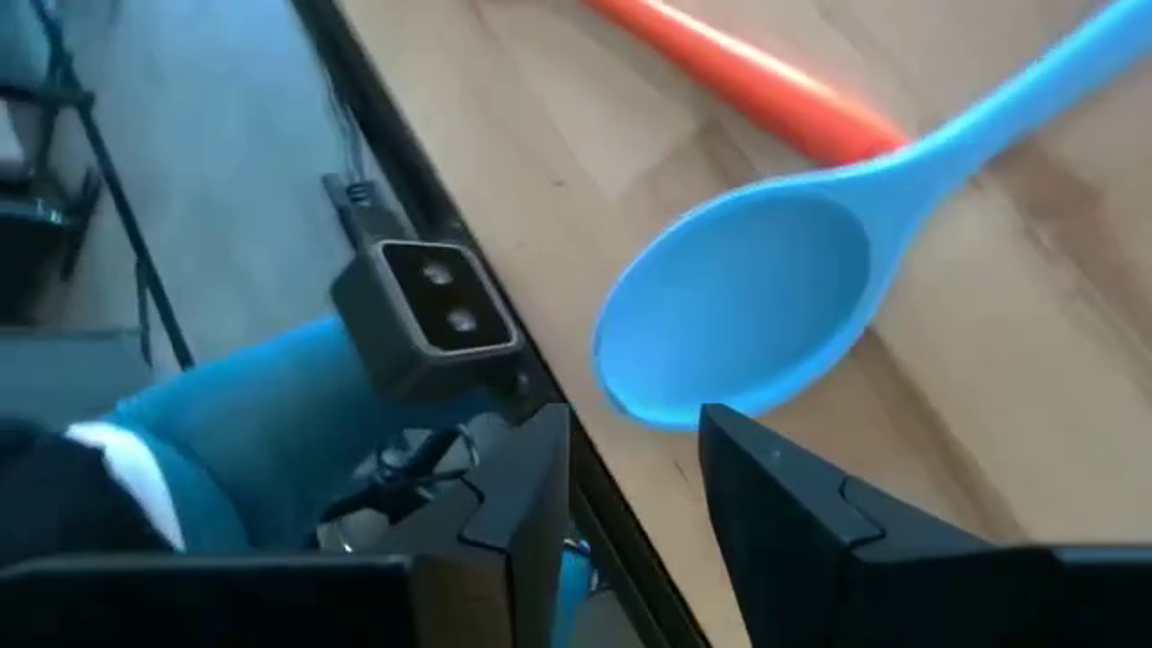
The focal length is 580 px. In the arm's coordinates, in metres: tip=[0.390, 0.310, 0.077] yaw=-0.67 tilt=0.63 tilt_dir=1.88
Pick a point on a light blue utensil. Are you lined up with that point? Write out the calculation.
Light blue utensil: at (742, 305)
Where the gripper would land if it went straight down: (747, 382)
Error right in the picture ≈ -0.001 m
Error up in the picture ≈ 0.022 m
Picture right, in the arm's axes = (cos(yaw), sin(yaw)) = (cos(-0.67), sin(-0.67)) = (0.784, -0.621)
Picture up, in the arm's axes = (-sin(yaw), cos(yaw)) = (0.621, 0.784)
Move = error right × picture right + error up × picture up = -0.001 × (0.784, -0.621) + 0.022 × (0.621, 0.784) = (0.013, 0.018) m
Goal = tip + move = (0.390, 0.310) + (0.013, 0.018) = (0.403, 0.328) m
Distance to move = √(0.013² + 0.018²) = 0.022 m
Lined up (within 0.02 m)? 0.022 ≥ 0.02, so no
